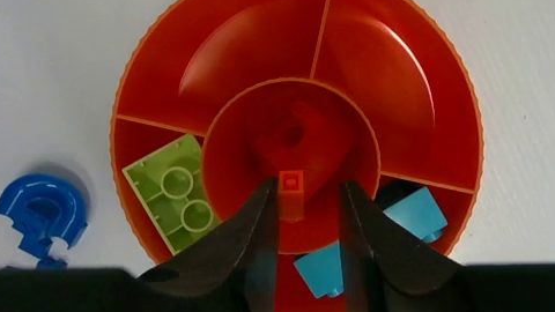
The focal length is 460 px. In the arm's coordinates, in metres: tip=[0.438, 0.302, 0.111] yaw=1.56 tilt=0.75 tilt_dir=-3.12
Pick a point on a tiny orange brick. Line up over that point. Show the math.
Tiny orange brick: pixel (293, 192)
Where the gripper would land: (312, 157)
Offset right in the image: about -0.004 m
Offset up in the image: about 0.000 m
Image right, in the arm's axes = (cos(yaw), sin(yaw)) = (cos(1.56), sin(1.56)) = (0.011, 1.000)
Image up, in the arm's axes = (-sin(yaw), cos(yaw)) = (-1.000, 0.011)
Move = offset right * image right + offset up * image up = -0.004 * (0.011, 1.000) + 0.000 * (-1.000, 0.011) = (0.000, -0.004) m
Target = tip + move = (0.438, 0.302) + (0.000, -0.004) = (0.438, 0.298) m
Length of the move = sqrt(0.000^2 + (-0.004)^2) = 0.004 m
Already lined up (within 0.02 m)? 0.004 < 0.02, so yes
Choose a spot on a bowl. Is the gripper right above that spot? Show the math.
Bowl: pixel (285, 12)
Where the gripper would land: (312, 157)
Offset right in the image: about -0.015 m
Offset up in the image: about 0.068 m
Image right, in the arm's axes = (cos(yaw), sin(yaw)) = (cos(1.56), sin(1.56)) = (0.011, 1.000)
Image up, in the arm's axes = (-sin(yaw), cos(yaw)) = (-1.000, 0.011)
Move = offset right * image right + offset up * image up = -0.015 * (0.011, 1.000) + 0.068 * (-1.000, 0.011) = (-0.068, -0.014) m
Target = tip + move = (0.438, 0.302) + (-0.068, -0.014) = (0.370, 0.288) m
Length of the move = sqrt((-0.068)^2 + (-0.014)^2) = 0.069 m
Lined up (within 0.02 m)? 0.069 >= 0.02, so no
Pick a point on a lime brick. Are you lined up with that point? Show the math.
Lime brick: pixel (176, 190)
Where the gripper would land: (312, 157)
Offset right in the image: about -0.056 m
Offset up in the image: about -0.011 m
Image right, in the arm's axes = (cos(yaw), sin(yaw)) = (cos(1.56), sin(1.56)) = (0.011, 1.000)
Image up, in the arm's axes = (-sin(yaw), cos(yaw)) = (-1.000, 0.011)
Move = offset right * image right + offset up * image up = -0.056 * (0.011, 1.000) + (-0.011) * (-1.000, 0.011) = (0.010, -0.056) m
Target = tip + move = (0.438, 0.302) + (0.010, -0.056) = (0.448, 0.246) m
Length of the move = sqrt(0.010^2 + (-0.056)^2) = 0.057 m
Lined up (within 0.02 m)? 0.057 >= 0.02, so no
